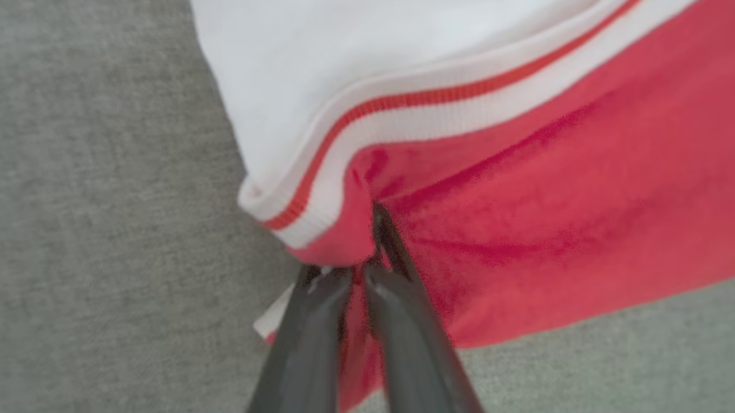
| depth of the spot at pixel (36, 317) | 10.1 cm |
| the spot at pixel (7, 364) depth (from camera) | 10.1 cm |
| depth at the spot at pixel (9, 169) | 9.2 cm |
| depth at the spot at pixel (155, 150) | 9.7 cm |
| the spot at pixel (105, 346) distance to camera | 10.6 cm |
